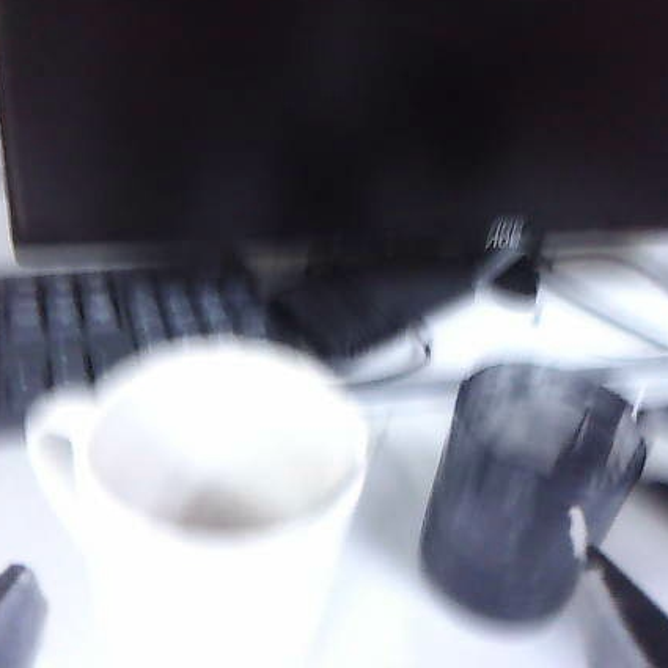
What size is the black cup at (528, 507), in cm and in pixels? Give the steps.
True size ≈ 10.8 cm
Edge pixels: (498, 617), (566, 371)
Size in the image = √((566 - 498)² + (617 - 371)²) = 255 px
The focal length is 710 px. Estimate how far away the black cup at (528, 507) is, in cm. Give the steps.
Distance from the camera = focal length × true size / size in the image = 710 × 10.8 / 255 = 30.1 cm
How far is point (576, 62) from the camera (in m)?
0.386
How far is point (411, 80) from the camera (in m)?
0.361
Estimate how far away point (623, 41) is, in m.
0.388
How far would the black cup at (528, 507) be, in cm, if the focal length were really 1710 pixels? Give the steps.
Distance from the camera = focal length × true size / size in the image = 1710 × 10.8 / 255 = 72.4 cm
